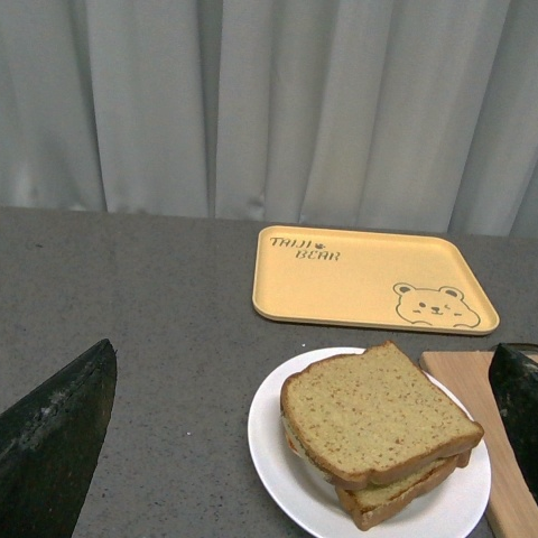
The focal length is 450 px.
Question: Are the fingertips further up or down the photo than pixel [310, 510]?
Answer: Up

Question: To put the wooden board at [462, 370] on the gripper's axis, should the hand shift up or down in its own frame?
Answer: Down

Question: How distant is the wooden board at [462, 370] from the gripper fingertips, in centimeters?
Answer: Approximately 43.3 centimeters

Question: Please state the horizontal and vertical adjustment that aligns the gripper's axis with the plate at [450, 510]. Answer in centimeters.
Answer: Right by 13.4 centimeters, down by 25.2 centimeters

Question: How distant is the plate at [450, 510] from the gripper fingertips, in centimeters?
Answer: Approximately 31.0 centimeters

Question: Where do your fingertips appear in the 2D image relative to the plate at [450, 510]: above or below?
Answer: Above

